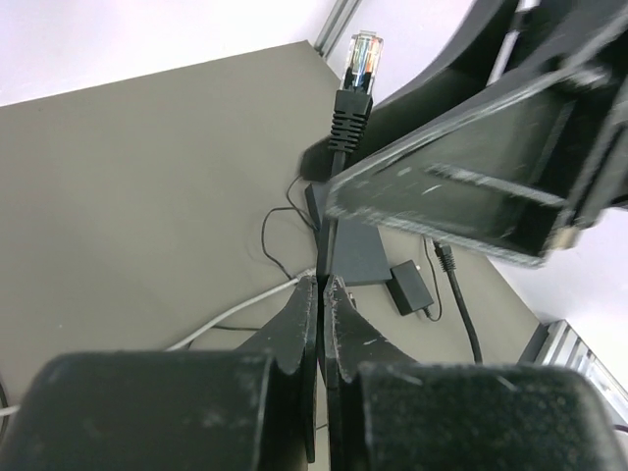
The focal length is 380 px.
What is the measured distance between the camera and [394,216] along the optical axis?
132mm

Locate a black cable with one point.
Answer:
(329, 245)

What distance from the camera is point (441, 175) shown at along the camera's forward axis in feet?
0.42

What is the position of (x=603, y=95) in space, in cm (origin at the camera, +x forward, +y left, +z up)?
(11.8, -8.9, 4.4)

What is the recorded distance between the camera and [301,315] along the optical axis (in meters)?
0.10

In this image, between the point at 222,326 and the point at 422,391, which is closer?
the point at 422,391

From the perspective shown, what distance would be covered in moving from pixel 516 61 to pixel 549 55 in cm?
4.2

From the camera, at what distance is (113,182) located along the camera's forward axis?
47.0cm

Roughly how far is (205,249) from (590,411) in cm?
48.4

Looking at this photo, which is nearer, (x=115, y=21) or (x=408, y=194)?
(x=408, y=194)

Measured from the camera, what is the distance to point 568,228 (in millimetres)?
135

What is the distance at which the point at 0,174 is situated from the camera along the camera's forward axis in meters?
0.42

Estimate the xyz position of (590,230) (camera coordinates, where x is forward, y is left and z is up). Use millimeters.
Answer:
(630, -451, 10)

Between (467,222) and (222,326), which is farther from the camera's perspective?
(222,326)

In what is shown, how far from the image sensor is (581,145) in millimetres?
123

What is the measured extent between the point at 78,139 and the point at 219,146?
6.98 inches

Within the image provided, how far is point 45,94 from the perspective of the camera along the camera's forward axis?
0.47 metres

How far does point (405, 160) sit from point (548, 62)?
53 millimetres
